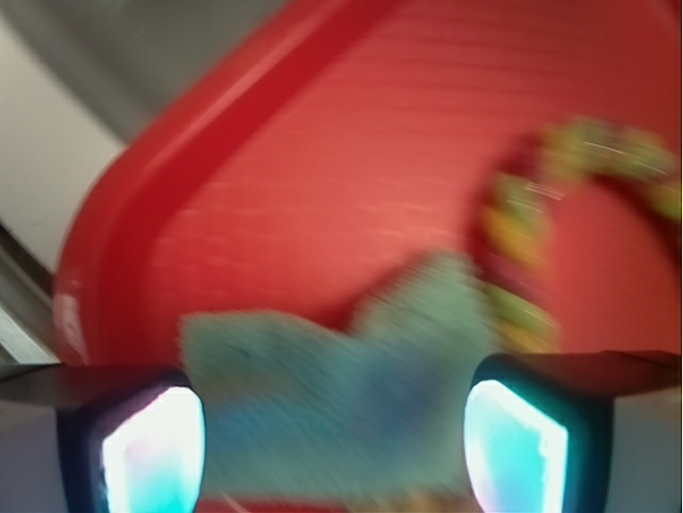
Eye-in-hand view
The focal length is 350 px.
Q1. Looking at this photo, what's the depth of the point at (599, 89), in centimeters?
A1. roughly 15.8 centimeters

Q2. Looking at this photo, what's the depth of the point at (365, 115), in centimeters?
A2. roughly 14.1 centimeters

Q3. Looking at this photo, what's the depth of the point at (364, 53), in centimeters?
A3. roughly 14.1 centimeters

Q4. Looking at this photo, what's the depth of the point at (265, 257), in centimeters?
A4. roughly 13.5 centimeters

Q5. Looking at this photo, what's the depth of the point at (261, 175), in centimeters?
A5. roughly 13.5 centimeters

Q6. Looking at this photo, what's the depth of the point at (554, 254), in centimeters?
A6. roughly 15.1 centimeters

